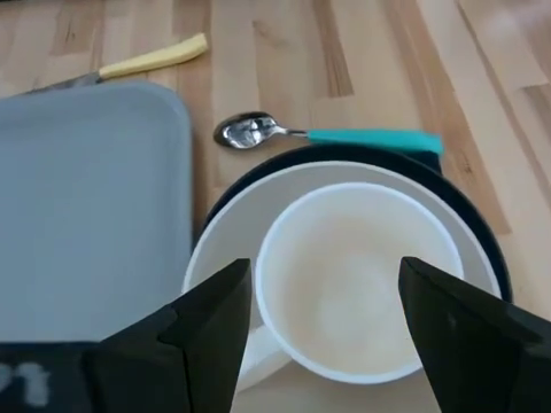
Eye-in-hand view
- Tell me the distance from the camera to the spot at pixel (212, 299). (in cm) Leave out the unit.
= 7.7
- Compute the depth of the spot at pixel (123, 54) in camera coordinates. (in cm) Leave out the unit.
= 39.5
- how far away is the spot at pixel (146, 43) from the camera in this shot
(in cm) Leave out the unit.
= 40.0
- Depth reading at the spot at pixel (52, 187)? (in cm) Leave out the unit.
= 32.1
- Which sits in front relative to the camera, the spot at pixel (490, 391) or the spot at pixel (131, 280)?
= spot at pixel (490, 391)
